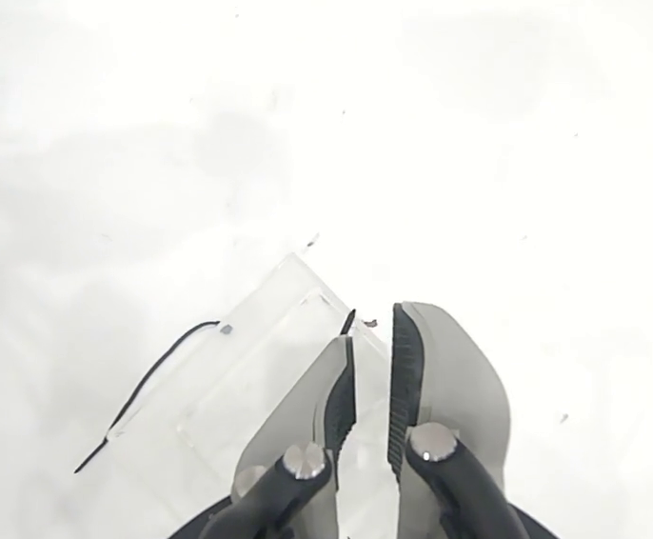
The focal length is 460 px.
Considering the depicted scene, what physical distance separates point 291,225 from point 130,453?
12.5 cm

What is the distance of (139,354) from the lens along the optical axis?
207mm

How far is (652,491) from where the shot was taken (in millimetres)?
159

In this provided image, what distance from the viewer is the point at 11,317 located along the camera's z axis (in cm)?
22.1

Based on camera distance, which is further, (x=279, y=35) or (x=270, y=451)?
(x=279, y=35)

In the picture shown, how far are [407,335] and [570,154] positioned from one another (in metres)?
0.142

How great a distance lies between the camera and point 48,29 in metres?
0.264

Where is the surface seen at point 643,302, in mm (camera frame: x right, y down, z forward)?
(133, 13, 179)

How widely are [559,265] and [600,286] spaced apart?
0.019 metres

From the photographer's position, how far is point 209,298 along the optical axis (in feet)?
0.685

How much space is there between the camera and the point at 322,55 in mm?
233

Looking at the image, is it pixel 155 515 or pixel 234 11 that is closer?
pixel 155 515

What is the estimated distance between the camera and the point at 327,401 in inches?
3.86

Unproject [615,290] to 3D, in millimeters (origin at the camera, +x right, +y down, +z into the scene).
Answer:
(123, 8, 182)

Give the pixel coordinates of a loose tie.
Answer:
[155, 367]

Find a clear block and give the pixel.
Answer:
(266, 355)

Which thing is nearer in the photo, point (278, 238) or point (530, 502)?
point (530, 502)

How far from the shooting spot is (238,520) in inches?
2.84

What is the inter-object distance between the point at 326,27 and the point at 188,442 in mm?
206
